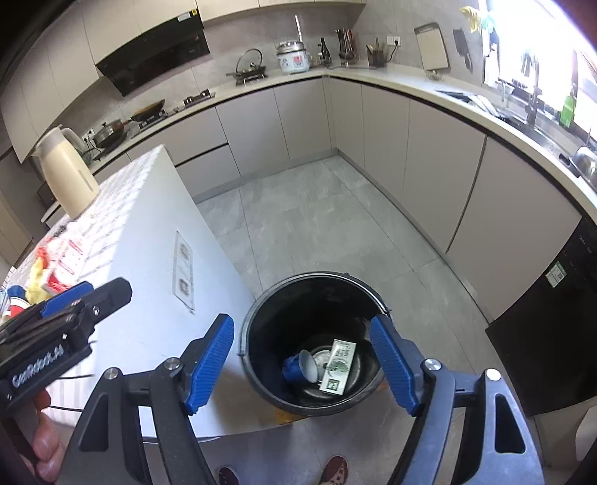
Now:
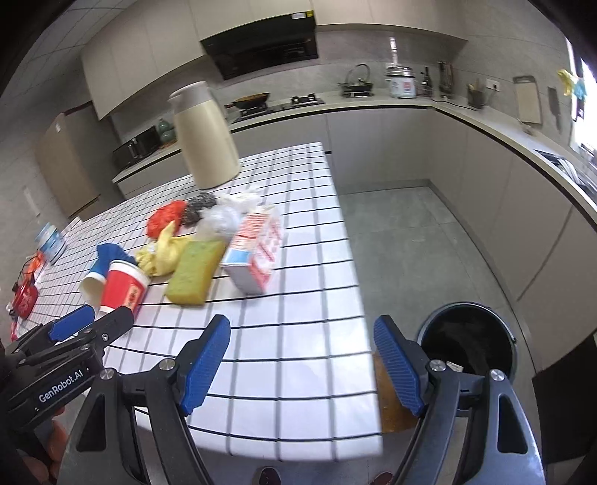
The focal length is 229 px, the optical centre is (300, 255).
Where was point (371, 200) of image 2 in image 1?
[278, 181]
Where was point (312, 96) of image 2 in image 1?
[206, 92]
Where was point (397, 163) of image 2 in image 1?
[299, 139]
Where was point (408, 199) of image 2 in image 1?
[317, 171]
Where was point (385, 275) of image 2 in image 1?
[295, 254]
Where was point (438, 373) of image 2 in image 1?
on the gripper
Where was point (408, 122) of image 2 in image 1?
[303, 95]
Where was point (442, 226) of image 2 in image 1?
[354, 191]
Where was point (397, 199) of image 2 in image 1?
[305, 174]
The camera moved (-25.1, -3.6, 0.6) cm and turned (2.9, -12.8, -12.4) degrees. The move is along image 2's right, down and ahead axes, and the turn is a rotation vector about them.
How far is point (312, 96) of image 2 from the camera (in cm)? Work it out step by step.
In image 1: (206, 92)
Lens distortion: too large to triangulate
Depth by eye ~ 157.0 cm
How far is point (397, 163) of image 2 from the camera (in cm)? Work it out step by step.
In image 1: (299, 139)
Lens distortion: too large to triangulate
Depth by eye ~ 169.9 cm
